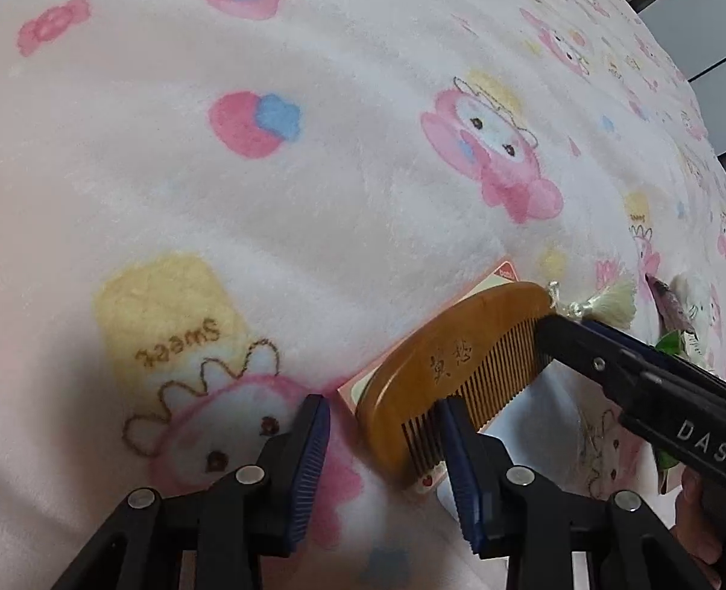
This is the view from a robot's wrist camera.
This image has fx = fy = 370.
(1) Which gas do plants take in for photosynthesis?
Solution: Carbon dioxide
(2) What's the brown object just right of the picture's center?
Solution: A wooden comb
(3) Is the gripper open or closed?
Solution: It's open
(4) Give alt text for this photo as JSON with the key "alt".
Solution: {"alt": "A black gripper over a wooden comb lying on a white fabric with pink cartoon characters"}
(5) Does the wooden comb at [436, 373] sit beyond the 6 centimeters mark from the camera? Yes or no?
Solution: yes
